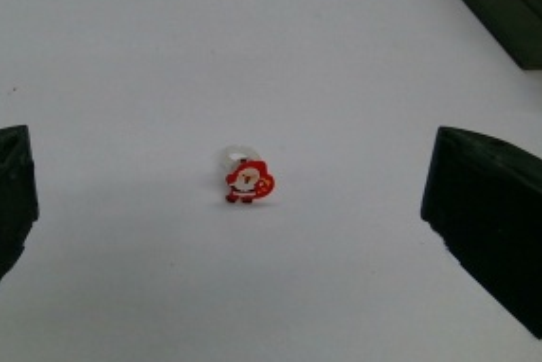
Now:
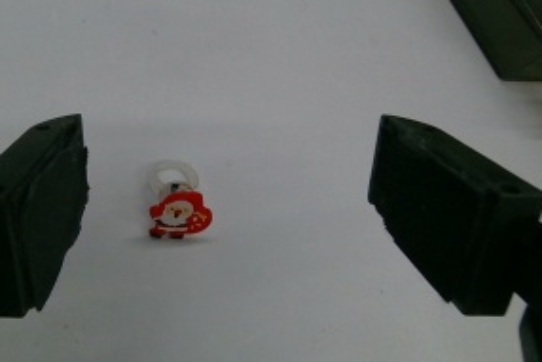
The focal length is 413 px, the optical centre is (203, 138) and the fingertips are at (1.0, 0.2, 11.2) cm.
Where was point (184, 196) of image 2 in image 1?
[252, 164]
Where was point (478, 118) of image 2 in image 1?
[501, 104]
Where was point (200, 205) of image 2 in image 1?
[264, 172]
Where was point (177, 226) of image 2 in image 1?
[247, 191]
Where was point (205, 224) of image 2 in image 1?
[269, 189]
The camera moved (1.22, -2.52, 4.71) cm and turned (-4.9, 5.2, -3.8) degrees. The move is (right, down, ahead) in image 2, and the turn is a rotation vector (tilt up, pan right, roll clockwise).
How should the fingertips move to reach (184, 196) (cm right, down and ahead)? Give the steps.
In image 1: (252, 164)
Lens distortion: small
Corrected for the turn = (252, 164) rotated by (4.9, -5.2, 3.8) degrees = (214, 131)
Disparity in y = 131 - 196 = -65 px
Pixels from centre = 131 - 138 = -7 px
Depth = (focal length * move down - pixels from centre * move ahead) / disparity = (413 * (-2.52) - (-7) * 4.71) / (-65) = (-1040.76 - (-32.97)) / (-65) = -1007.79 / (-65) = 15.5 cm
Right of the camera = (x - centre x) * depth / focal length = (184 - 203) * 15.5 / 413 = -0.7 cm
Down from the camera = (y - centre y) * depth / focal length = (196 - 138) * 15.5 / 413 = 2.2 cm
Offset = (right, down, depth) - fingertips = (-0.7, 2.2, 15.5) - (1.0, 0.2, 11.2) = (-1.7, 2.0, 4.3) cm
Would closing now pinch that exact spot? no
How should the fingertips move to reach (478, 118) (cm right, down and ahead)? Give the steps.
In image 1: (501, 104)
Lens distortion: small
Corrected for the turn = (501, 104) rotated by (4.9, -5.2, 3.8) degrees = (452, 89)
Disparity in y = 89 - 118 = -29 px
Pixels from centre = 89 - 138 = -49 px
Depth = (focal length * move down - pixels from centre * move ahead) / disparity = (413 * (-2.52) - (-49) * 4.71) / (-29) = (-1040.76 - (-230.79)) / (-29) = -809.97 / (-29) = 27.9 cm
Right of the camera ≈ 18.8 cm
Down from the camera ≈ -1.4 cm
Offset = (right, down, depth) - fingertips = (18.8, -1.4, 27.9) - (1.0, 0.2, 11.2) = (17.8, -1.6, 16.7) cm
Would closing now pinch that exact spot? no
